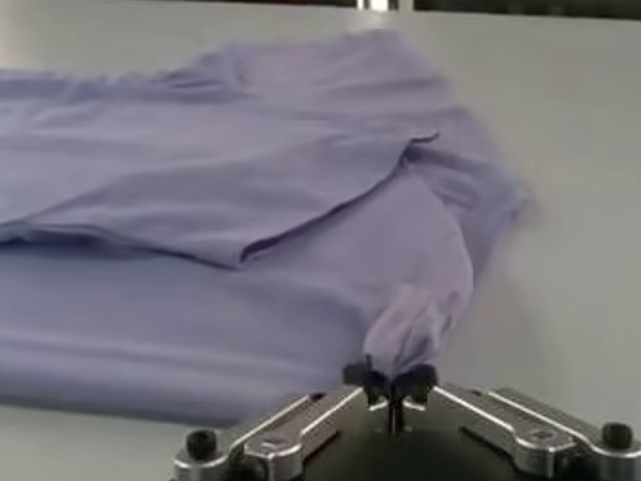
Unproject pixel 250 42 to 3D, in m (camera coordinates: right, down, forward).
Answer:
(-0.056, -0.163, 0.528)

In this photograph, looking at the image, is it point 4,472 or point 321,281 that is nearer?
point 4,472

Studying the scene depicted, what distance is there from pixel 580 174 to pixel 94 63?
0.38 m

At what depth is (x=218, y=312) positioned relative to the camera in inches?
10.84

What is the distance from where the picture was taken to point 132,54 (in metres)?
0.53

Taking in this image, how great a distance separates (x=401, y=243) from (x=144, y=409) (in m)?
0.13

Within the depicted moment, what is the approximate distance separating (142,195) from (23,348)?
9.9cm

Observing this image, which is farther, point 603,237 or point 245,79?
point 245,79

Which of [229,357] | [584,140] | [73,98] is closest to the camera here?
[229,357]

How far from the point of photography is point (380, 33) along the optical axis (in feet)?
1.67

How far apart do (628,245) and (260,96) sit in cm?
25.9

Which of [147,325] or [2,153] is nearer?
[147,325]

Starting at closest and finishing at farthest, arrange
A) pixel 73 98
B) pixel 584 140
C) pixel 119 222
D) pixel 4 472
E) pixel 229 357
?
pixel 4 472 → pixel 229 357 → pixel 119 222 → pixel 584 140 → pixel 73 98

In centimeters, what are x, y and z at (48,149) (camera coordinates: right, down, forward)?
(-15.9, -5.3, 38.6)

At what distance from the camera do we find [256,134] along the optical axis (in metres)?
0.39

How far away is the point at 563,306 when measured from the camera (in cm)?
26.4

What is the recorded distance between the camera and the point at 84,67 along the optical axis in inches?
20.11

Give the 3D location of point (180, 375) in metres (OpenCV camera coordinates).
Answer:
(-0.057, 0.055, 0.264)

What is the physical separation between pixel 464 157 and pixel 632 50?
0.24 meters

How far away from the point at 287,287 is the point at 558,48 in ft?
1.15

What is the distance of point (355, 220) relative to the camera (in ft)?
1.03

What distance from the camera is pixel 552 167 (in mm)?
356

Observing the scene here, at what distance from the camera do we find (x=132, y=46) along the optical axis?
21.36 inches
